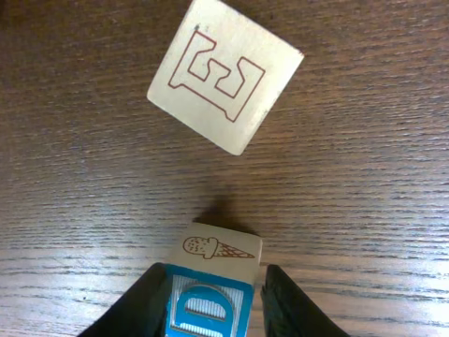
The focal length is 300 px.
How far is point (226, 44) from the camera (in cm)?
7.4
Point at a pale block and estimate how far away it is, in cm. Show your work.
Location: (228, 66)
Edge pixels: (187, 124), (253, 22)
Span in pixels = √((253 − 187)² + (124 − 22)²) = 121 px
True span ≈ 3.0 cm
Depth = focal length × true span ÷ span in pixels = 300 × 3.0 ÷ 121 = 7.4 cm
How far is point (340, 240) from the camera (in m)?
0.112
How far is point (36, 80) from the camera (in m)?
0.123
